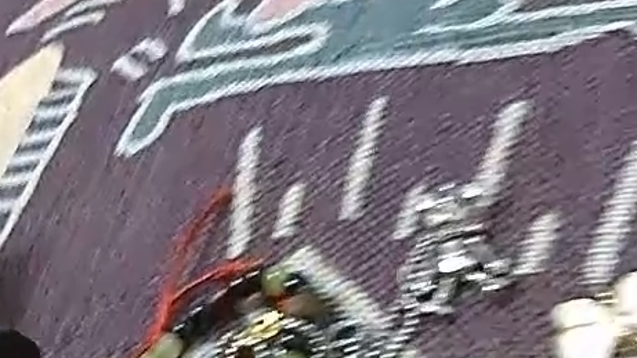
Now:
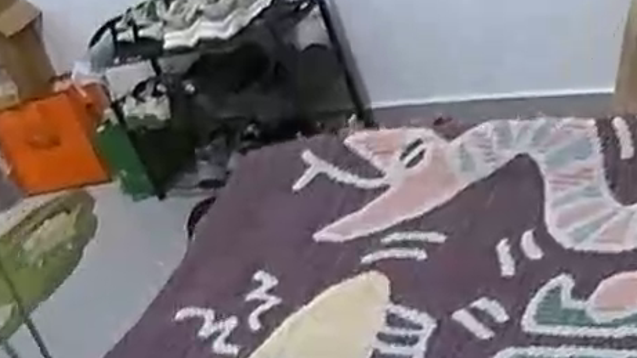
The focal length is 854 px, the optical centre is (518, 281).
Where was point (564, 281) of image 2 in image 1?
[229, 3]
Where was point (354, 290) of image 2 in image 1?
[30, 68]
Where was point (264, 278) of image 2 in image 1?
out of view
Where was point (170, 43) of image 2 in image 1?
out of view
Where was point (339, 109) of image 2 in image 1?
out of view
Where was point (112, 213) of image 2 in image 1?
out of view
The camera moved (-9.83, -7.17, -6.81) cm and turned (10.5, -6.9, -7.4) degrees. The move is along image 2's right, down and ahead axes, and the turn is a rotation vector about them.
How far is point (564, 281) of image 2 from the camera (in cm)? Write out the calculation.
Match in image 1: (229, 3)
Lens distortion: too large to triangulate
Depth ~ 45.9 cm
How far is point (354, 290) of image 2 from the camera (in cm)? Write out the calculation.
Match in image 1: (30, 68)
Lens distortion: too large to triangulate
Depth ~ 49.4 cm
